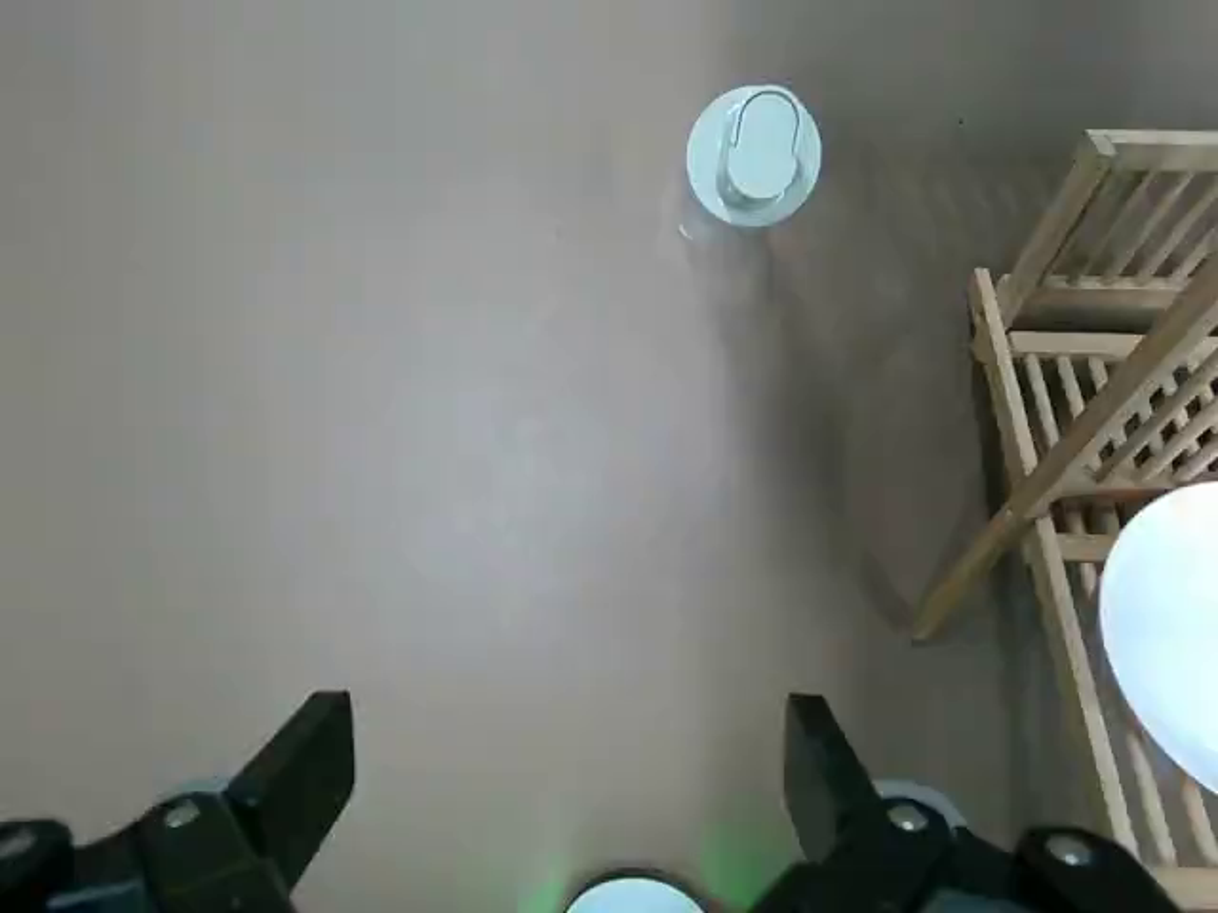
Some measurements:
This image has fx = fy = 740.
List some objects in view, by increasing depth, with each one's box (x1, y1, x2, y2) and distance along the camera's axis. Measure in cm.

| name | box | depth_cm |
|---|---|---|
| white round object | [687, 86, 822, 228] | 30.4 |
| white round object | [1100, 483, 1218, 791] | 42.2 |
| wooden dish rack | [915, 131, 1218, 909] | 52.6 |

